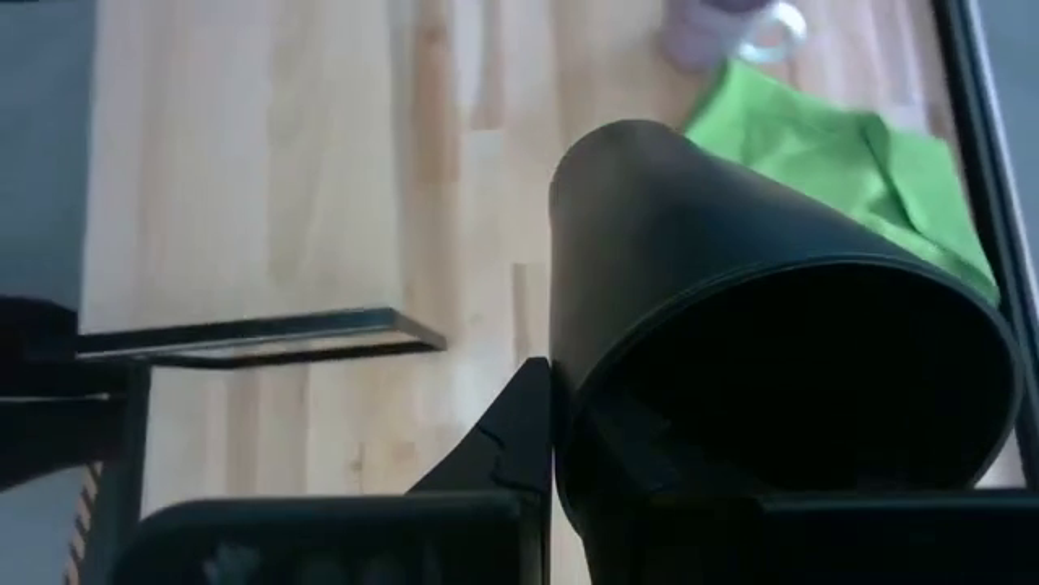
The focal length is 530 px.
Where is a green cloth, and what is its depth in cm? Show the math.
Pixel: (870, 169)
Endpoints: (716, 88), (971, 224)
Span in pixels = sqrt((971 - 716)^2 + (224 - 88)^2) = 289 px
Actual span ≈ 24.3 cm
Distance from the camera = focal length * actual span / span in pixels = 530 * 24.3 / 289 = 44.6 cm
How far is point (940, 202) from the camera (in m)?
0.447
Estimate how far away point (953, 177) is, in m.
0.450
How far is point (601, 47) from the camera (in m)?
0.500
